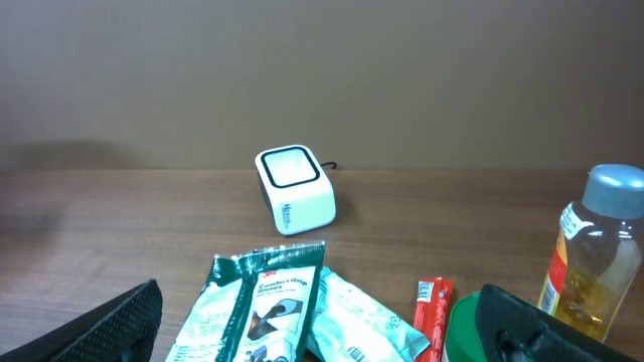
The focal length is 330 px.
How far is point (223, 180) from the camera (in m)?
0.64
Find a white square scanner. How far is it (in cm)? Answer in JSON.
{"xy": [294, 180], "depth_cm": 45.5}
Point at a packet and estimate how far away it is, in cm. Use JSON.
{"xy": [247, 325], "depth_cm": 28.5}
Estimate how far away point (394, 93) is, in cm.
56.4
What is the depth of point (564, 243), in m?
0.23
